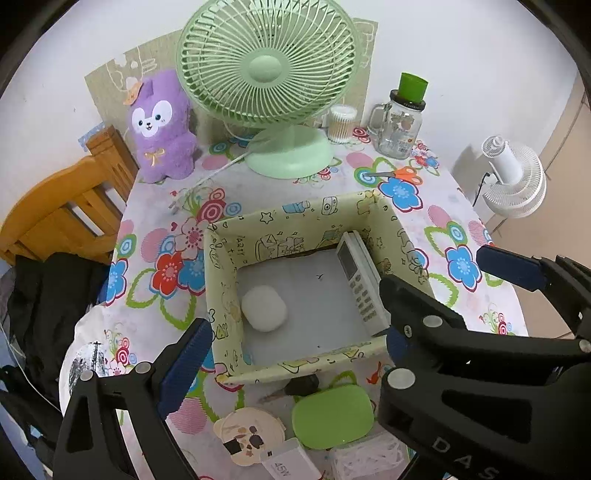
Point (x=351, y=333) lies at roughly 26cm from the camera.
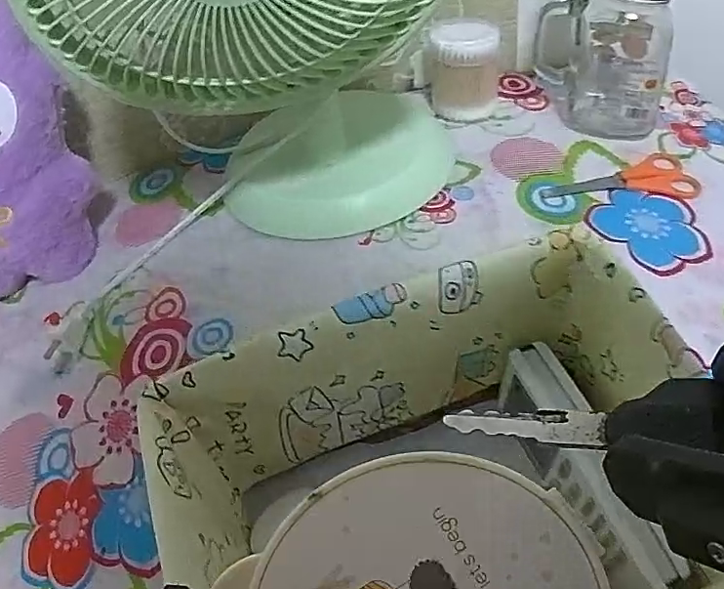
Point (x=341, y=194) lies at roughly 41cm from the camera.
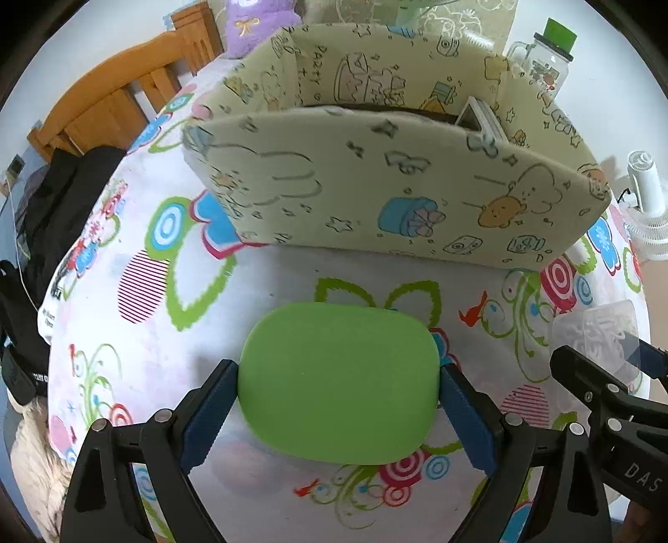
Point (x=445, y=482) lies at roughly 12cm from the camera.
